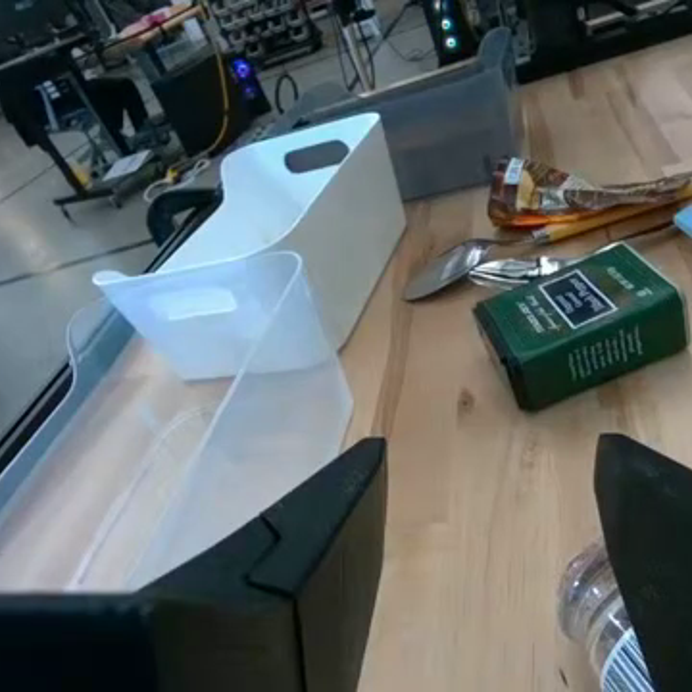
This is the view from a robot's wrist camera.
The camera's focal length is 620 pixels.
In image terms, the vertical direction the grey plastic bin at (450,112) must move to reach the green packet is down.
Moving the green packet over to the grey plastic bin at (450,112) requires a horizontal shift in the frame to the left.
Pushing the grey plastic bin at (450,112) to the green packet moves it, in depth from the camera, closer
